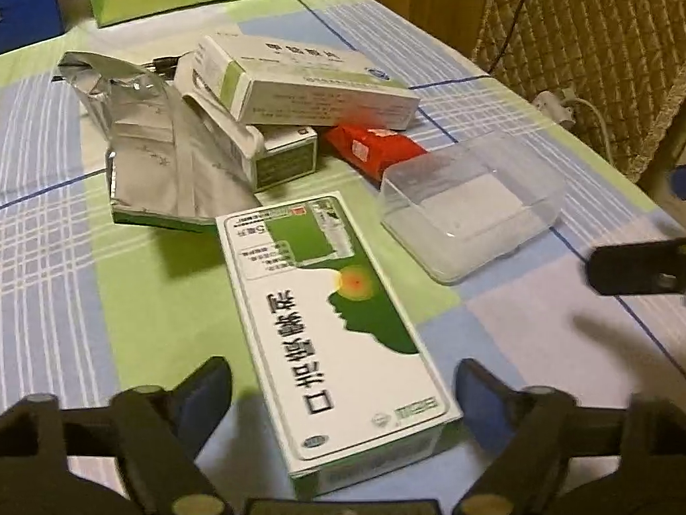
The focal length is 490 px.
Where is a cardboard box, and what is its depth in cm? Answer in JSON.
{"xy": [356, 398], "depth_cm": 14.6}
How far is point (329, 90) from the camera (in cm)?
25.2
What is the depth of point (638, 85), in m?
0.603
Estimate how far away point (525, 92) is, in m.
0.808
